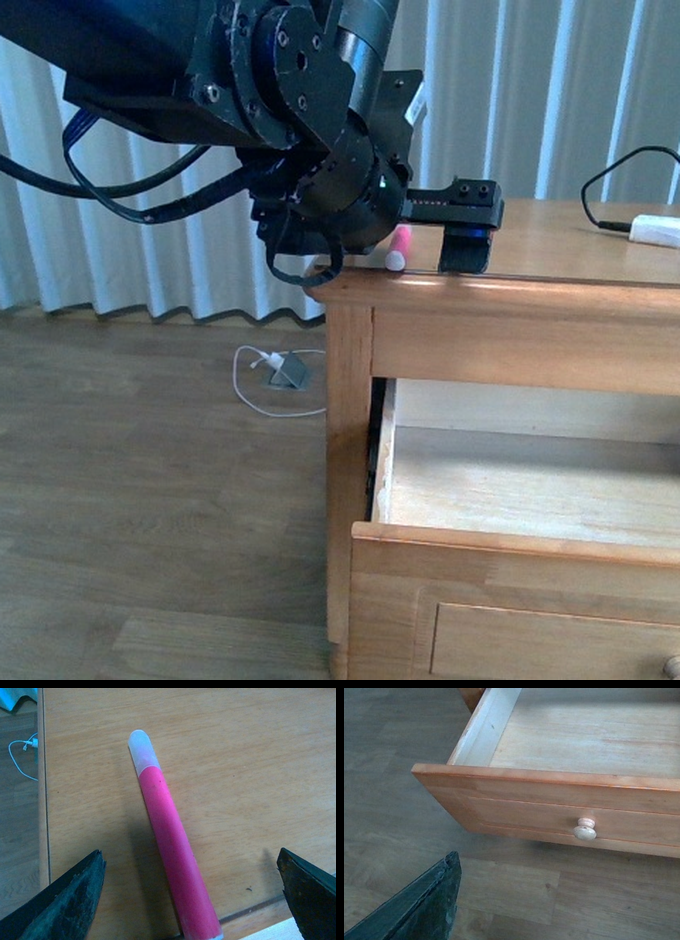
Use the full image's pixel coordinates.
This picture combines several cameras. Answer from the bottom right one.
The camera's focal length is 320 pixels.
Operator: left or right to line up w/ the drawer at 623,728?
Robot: Right.
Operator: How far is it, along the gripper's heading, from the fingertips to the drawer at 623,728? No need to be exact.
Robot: 36 cm.
